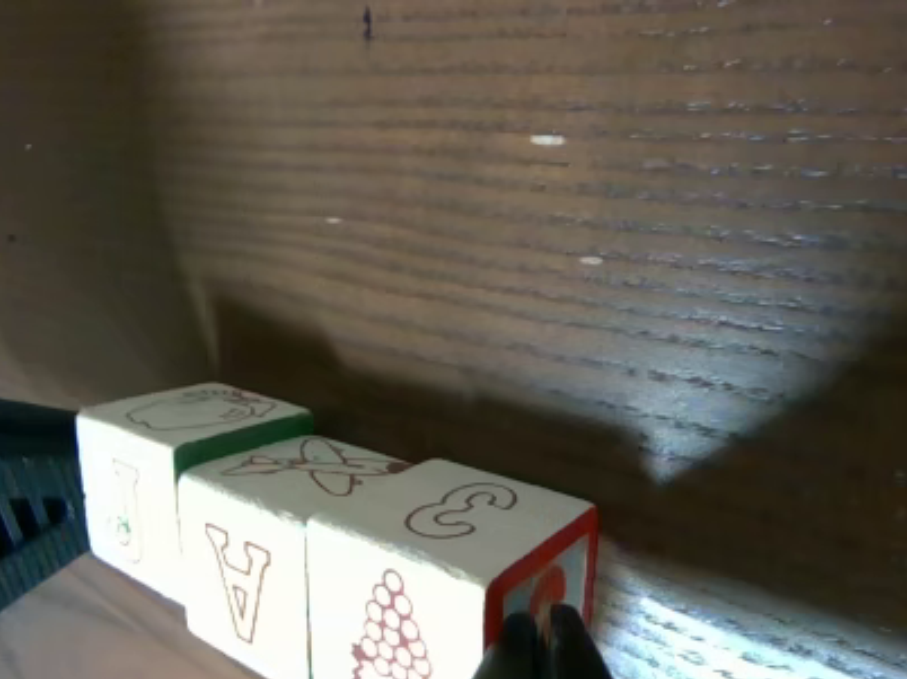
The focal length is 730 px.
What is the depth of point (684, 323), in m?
0.10
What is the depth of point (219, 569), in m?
0.11
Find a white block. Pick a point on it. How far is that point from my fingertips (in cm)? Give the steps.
Where the fingertips would meet: at (522, 672), depth ≈ 9.5 cm
White block: at (251, 495), depth ≈ 10.7 cm
Forward = object depth − fingertip depth = 10.7 − 9.5 = 1.2 cm
Right of the fingertips ≈ -4.0 cm
Down from the fingertips ≈ -2.1 cm
Total distance = √(forward² + right² + down²) = √(1.2² + (-4.0)² + (-2.1)²) = 4.7 cm
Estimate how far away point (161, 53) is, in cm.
14.1
